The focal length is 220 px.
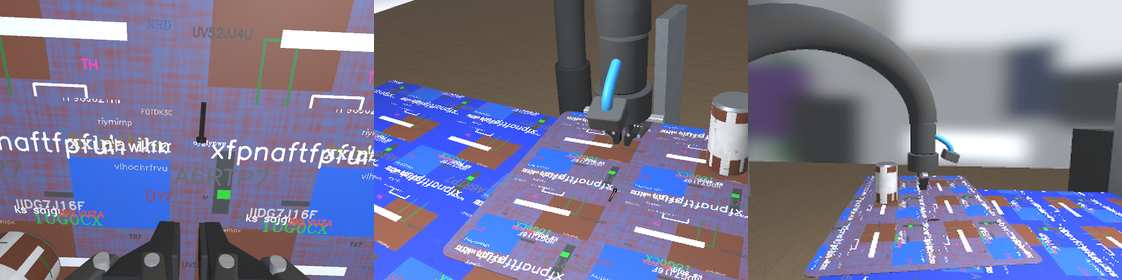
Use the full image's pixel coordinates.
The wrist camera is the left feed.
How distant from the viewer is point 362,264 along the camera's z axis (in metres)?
0.20

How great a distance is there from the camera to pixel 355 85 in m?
0.15

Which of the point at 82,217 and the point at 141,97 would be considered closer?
the point at 141,97

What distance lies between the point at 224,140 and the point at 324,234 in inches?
4.93

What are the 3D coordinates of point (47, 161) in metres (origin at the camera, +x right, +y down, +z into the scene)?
(-0.108, 0.016, 0.170)

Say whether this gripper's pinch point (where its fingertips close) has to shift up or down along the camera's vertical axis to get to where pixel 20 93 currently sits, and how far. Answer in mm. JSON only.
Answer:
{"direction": "up", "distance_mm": 73}

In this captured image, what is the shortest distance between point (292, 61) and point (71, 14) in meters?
0.14

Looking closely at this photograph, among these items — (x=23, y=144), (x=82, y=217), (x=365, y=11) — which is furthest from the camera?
(x=82, y=217)

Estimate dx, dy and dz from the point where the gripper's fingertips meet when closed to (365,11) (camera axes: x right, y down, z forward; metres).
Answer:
(0.110, -0.120, 0.049)

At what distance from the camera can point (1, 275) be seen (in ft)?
0.50

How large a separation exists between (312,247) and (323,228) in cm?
2.1

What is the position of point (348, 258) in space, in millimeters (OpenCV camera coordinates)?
(147, 107, 199)

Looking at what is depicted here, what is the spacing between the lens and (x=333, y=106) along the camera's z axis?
0.16 metres

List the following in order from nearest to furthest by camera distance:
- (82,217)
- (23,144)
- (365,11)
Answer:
(365,11)
(23,144)
(82,217)

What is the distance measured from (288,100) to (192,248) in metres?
0.15

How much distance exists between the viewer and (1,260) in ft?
0.53

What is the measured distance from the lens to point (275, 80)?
0.15 meters

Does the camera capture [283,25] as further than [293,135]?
No

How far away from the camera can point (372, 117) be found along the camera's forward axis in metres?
0.16

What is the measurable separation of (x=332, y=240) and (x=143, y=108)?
0.645ft

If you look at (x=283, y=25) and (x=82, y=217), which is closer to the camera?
(x=283, y=25)

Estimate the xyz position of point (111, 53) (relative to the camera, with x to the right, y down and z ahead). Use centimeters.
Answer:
(-5.0, -5.7, 14.6)

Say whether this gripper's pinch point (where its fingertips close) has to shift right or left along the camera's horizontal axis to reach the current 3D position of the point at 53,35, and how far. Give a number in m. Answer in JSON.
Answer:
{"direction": "left", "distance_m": 0.087}

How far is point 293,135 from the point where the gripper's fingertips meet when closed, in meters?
0.12

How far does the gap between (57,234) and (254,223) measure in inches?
6.72

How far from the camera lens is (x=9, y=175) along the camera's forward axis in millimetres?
174

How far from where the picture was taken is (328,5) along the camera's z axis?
0.448 ft
